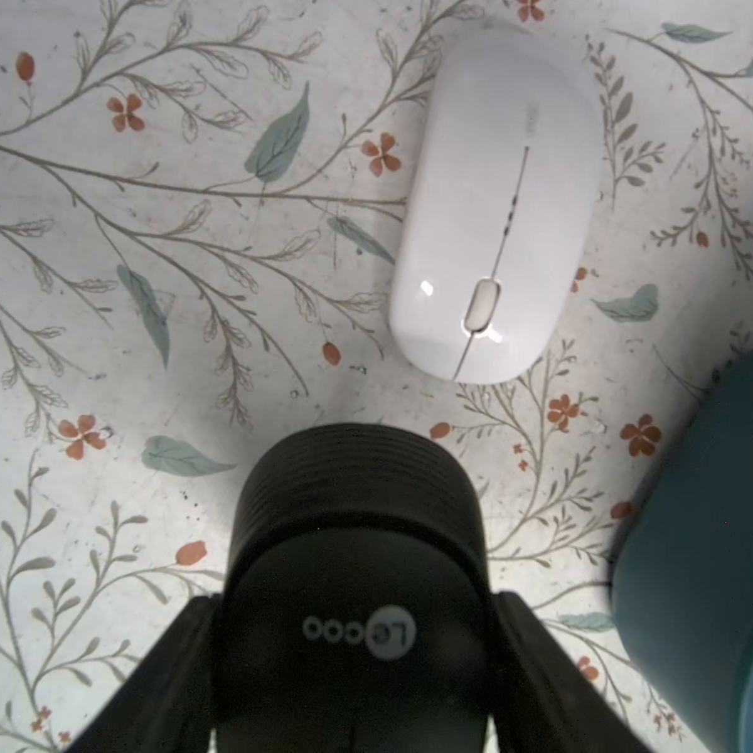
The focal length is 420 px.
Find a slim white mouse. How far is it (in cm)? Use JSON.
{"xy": [501, 199], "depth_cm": 12.7}
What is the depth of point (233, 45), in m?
0.14
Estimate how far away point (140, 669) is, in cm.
6.5
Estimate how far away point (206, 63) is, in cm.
14.3
